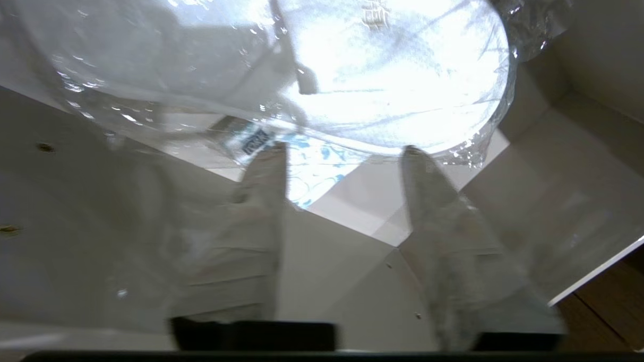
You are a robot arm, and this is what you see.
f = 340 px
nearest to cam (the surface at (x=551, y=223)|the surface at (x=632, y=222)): the surface at (x=632, y=222)
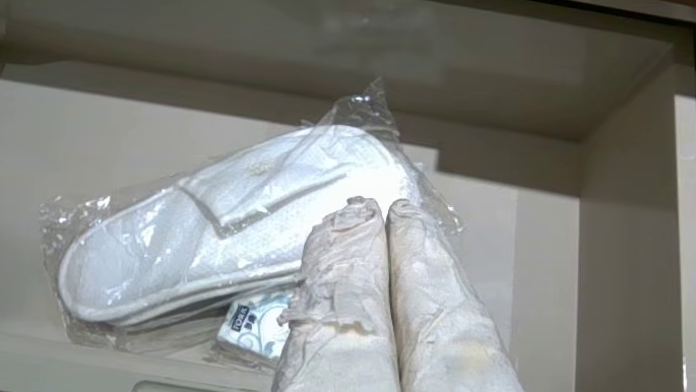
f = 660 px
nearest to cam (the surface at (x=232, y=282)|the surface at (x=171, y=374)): the surface at (x=171, y=374)
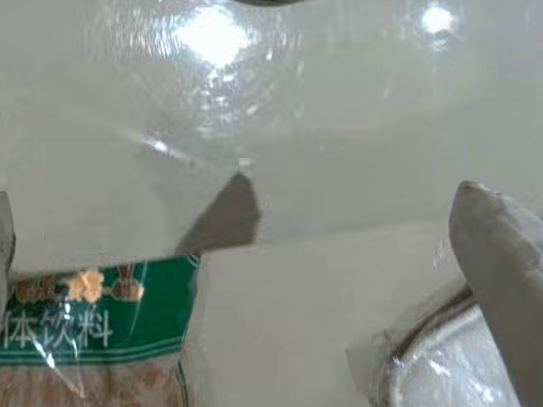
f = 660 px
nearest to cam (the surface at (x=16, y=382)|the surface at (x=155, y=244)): the surface at (x=155, y=244)
